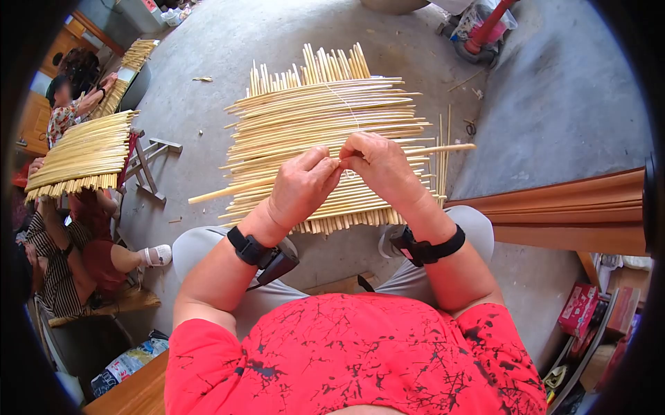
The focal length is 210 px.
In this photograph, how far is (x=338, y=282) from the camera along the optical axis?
0.750m

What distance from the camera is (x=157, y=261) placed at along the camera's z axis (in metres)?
0.695

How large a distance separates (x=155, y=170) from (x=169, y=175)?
124 mm

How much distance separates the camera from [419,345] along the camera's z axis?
181mm

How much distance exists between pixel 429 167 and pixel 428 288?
1.890 feet

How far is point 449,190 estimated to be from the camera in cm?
76.3

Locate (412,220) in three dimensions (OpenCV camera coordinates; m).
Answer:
(0.095, 0.019, 0.248)

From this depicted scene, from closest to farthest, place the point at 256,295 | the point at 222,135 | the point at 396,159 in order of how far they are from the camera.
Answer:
the point at 396,159 → the point at 256,295 → the point at 222,135

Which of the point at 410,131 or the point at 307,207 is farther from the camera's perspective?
the point at 410,131

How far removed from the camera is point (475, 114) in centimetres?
79.1

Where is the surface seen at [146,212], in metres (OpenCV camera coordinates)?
(-0.935, 0.037, 0.750)

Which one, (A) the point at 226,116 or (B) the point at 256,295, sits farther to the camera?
(A) the point at 226,116

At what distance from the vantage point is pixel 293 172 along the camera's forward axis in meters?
0.245

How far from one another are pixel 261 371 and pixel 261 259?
0.530 feet

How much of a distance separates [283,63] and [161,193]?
0.825m

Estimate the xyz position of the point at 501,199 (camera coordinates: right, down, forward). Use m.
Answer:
(0.442, -0.014, 0.433)

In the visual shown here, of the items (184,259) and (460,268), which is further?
(184,259)

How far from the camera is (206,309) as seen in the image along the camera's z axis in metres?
0.241

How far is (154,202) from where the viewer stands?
0.754 m

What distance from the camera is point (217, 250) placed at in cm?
26.7

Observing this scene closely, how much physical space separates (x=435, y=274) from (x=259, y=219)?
0.257m

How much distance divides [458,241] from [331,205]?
32.8cm

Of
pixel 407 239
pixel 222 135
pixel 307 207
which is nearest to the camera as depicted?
pixel 307 207
